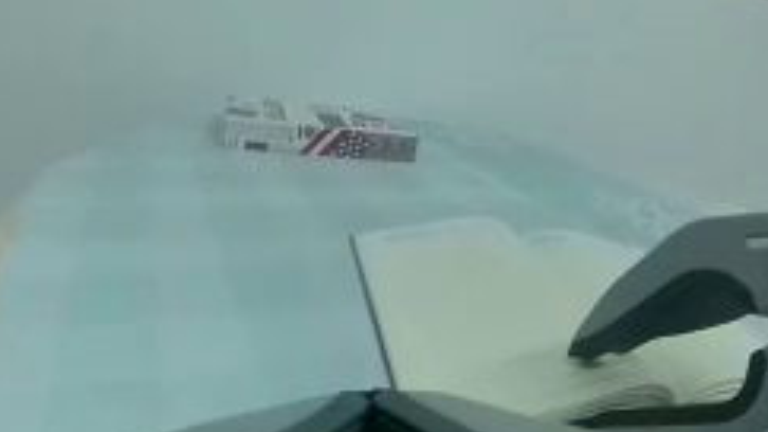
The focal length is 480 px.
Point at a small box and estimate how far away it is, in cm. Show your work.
Location: (258, 122)
Endpoints: (223, 120), (418, 142)
Size in pixels = sqrt((418 - 223)^2 + (142 - 120)^2) = 196 px
Actual size: about 25.6 cm
Distance from the camera = focal length * actual size / size in pixels = 480 * 25.6 / 196 = 62.7 cm
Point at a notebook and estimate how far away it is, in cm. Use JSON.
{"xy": [436, 287], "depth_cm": 31.9}
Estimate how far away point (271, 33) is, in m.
0.85
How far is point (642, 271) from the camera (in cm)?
20.0
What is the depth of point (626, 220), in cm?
53.8
